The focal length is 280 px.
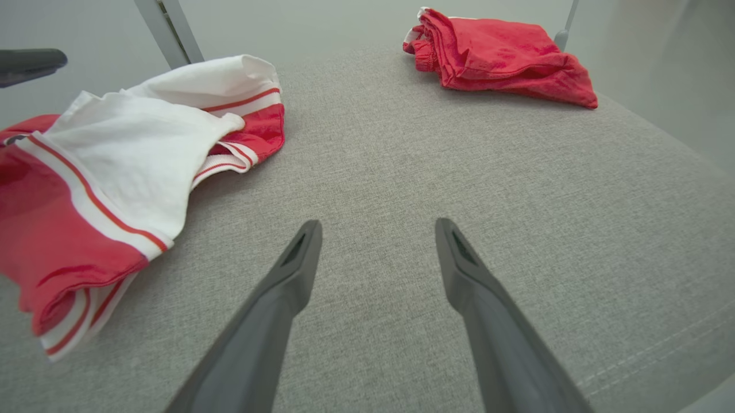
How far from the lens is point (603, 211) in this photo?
7.13 inches

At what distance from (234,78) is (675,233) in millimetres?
316

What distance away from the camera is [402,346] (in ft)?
0.46

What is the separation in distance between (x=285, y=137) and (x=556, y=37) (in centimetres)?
94.5

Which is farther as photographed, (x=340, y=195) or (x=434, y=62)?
(x=434, y=62)

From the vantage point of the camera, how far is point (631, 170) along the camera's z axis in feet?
0.67

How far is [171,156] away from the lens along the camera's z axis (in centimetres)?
18.3

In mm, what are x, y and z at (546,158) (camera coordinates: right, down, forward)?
(138, -36, 211)

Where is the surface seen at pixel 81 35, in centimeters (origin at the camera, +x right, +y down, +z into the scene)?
(-57.7, -34.7, 54.1)

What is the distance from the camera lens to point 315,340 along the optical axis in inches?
5.56

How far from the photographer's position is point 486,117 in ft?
0.81

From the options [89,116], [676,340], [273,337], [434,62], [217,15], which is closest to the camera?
[273,337]

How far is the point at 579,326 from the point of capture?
0.467 feet

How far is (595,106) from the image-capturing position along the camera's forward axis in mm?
252

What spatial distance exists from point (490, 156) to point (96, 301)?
0.27 m

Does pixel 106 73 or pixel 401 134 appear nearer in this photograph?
pixel 401 134

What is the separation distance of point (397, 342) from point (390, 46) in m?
0.38

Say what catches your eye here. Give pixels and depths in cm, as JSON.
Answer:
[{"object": "jersey", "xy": [132, 149], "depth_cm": 19.2}]
